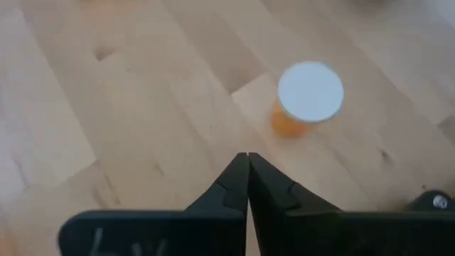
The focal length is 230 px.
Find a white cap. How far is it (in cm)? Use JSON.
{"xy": [310, 84], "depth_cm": 16.1}
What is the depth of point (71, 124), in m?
0.241
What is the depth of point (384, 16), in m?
0.249
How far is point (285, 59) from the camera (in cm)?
24.3
